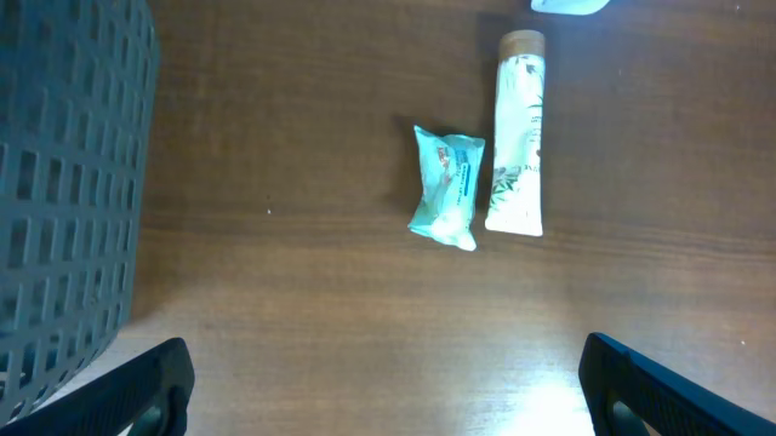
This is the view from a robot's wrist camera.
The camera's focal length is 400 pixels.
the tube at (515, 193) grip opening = 4.5 centimetres
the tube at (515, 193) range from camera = 40.0 centimetres
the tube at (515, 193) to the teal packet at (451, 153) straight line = 7.7 centimetres
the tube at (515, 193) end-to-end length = 22.2 centimetres
